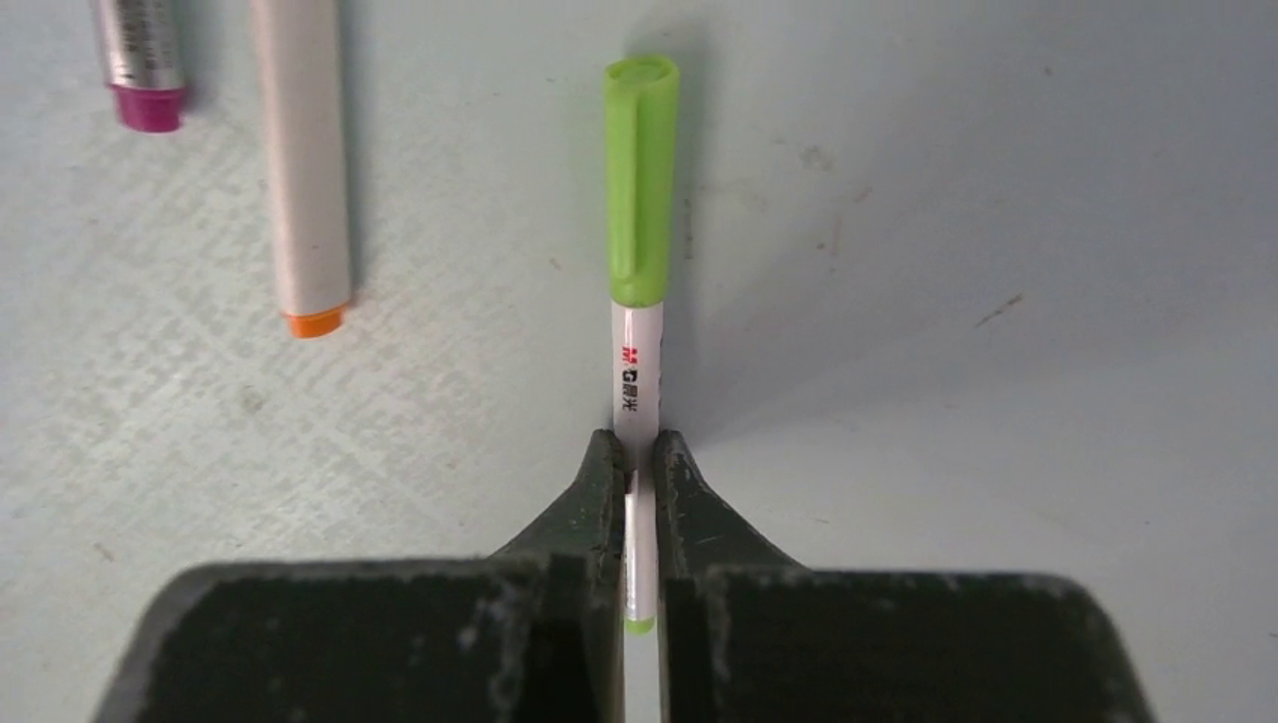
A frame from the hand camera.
The green cap seen at (641, 79) measures 11 mm across.
The green cap seen at (641, 79) appears at a camera distance of 102 mm.
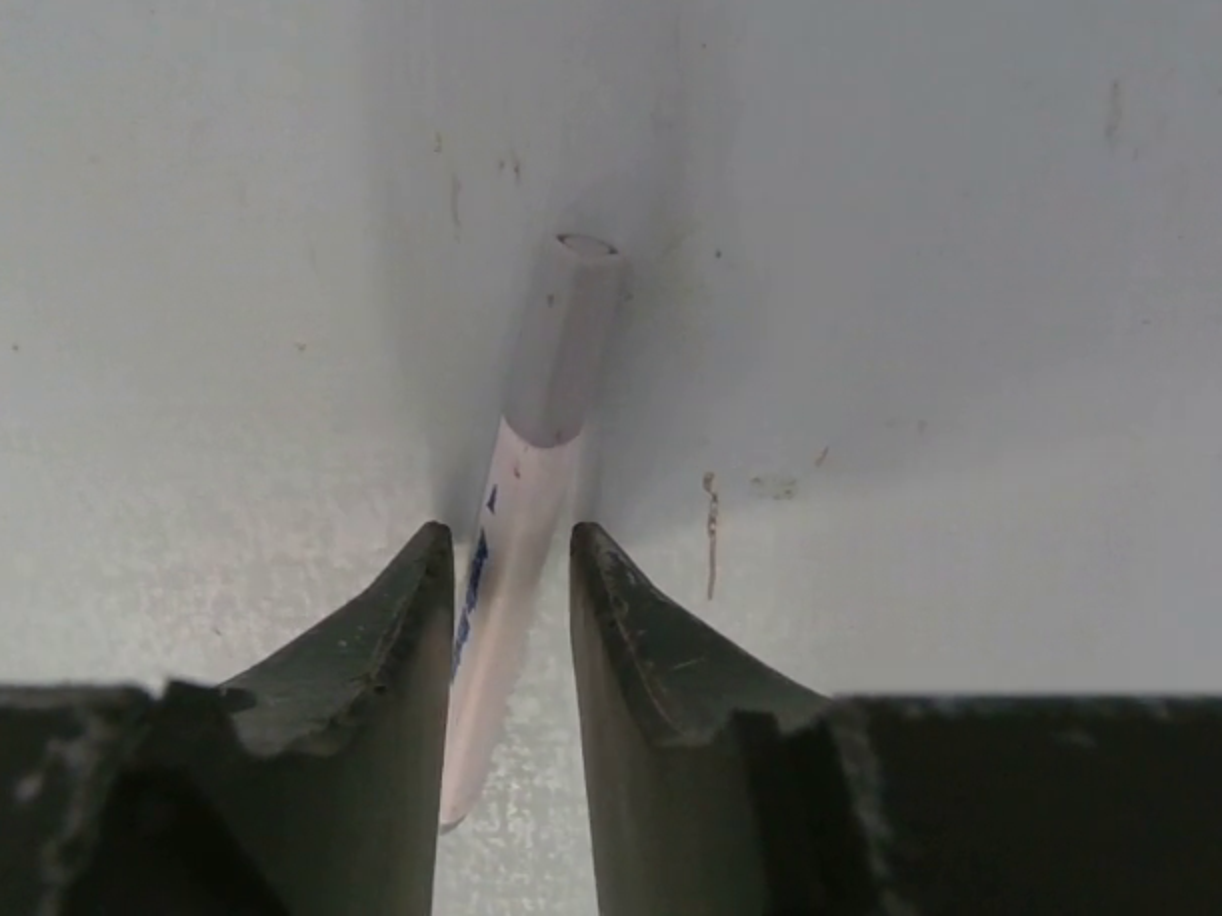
The white pen seen at (579, 267) measures 13 mm across.
The white pen seen at (579, 267) appears at a camera distance of 125 mm.
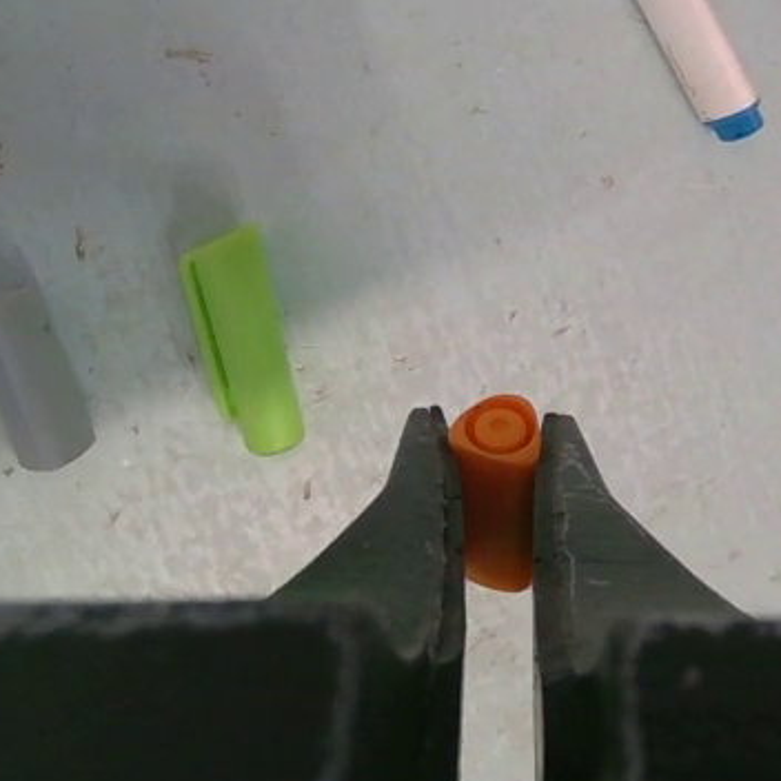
The green cap seen at (222, 267) appears at a camera distance of 164 mm.
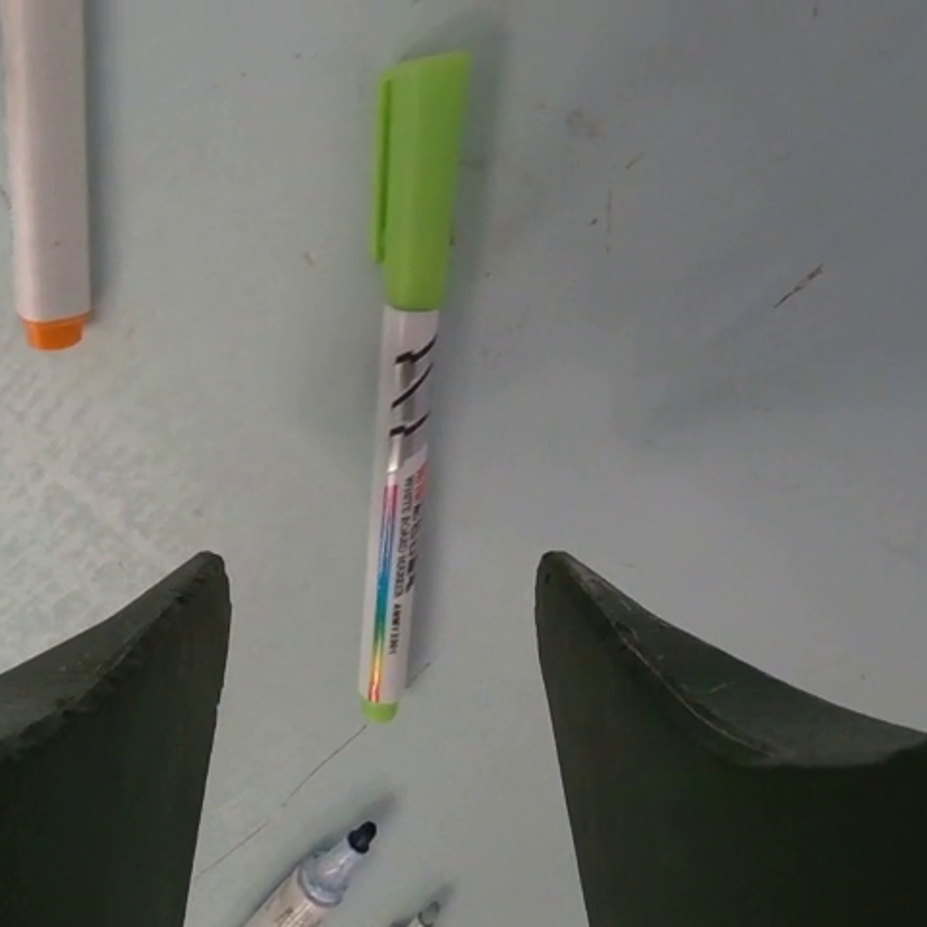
The green cap seen at (425, 85) appears at a camera distance of 131 mm.
